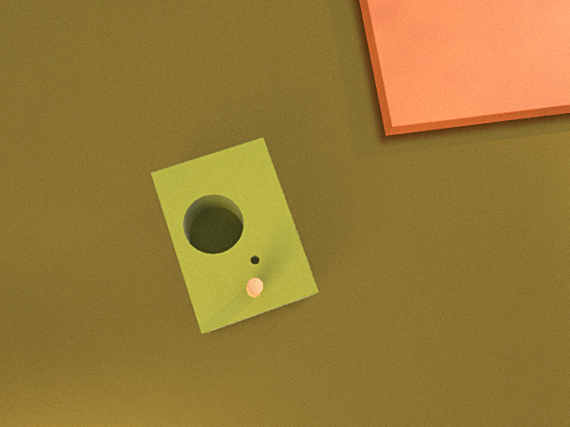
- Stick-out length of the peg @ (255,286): 0.026 meters
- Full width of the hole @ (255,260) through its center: 0.004 meters
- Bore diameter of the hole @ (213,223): 0.028 meters
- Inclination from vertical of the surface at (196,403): 90 degrees
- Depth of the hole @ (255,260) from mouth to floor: 0.005 meters
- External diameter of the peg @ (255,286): 0.007 meters
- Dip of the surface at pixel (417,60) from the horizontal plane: 0 degrees
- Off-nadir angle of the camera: 12 degrees
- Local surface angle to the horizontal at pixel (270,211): 0 degrees
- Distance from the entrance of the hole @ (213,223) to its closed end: 0.030 meters
